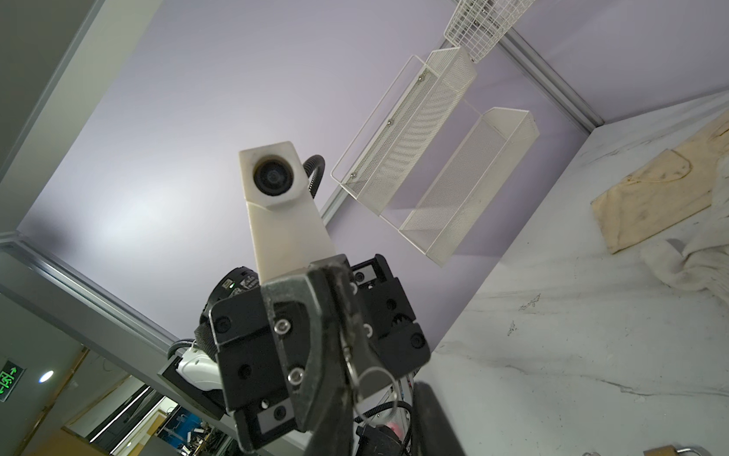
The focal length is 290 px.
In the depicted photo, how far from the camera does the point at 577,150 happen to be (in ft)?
2.299

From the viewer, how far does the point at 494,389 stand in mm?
461

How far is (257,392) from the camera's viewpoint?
144 millimetres

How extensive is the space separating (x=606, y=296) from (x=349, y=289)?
0.463m

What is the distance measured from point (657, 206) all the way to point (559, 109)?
1.282 feet

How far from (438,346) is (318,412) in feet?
2.092

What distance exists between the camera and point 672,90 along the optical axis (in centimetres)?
50.4

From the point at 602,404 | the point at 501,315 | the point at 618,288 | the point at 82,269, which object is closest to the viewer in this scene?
the point at 602,404

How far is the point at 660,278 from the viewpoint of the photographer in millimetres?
323

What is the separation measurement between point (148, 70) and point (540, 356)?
93.0 centimetres

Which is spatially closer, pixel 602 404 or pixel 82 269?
pixel 602 404

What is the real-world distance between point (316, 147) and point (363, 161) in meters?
0.116

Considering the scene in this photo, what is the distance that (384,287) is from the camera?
0.173 m

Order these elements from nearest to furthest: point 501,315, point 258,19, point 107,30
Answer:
point 501,315
point 258,19
point 107,30

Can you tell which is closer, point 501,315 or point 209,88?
point 501,315

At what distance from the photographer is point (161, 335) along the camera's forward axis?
0.722 meters

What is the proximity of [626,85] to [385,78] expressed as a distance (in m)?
0.496

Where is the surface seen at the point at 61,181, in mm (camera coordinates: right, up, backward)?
(-678, 97, -694)

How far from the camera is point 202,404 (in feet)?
1.276

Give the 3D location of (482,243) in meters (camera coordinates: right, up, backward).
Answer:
(0.299, -0.037, -0.718)

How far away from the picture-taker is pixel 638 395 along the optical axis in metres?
0.291

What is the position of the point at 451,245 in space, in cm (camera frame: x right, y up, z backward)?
(18.0, -3.3, -58.6)

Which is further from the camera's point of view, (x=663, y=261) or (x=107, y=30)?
(x=107, y=30)
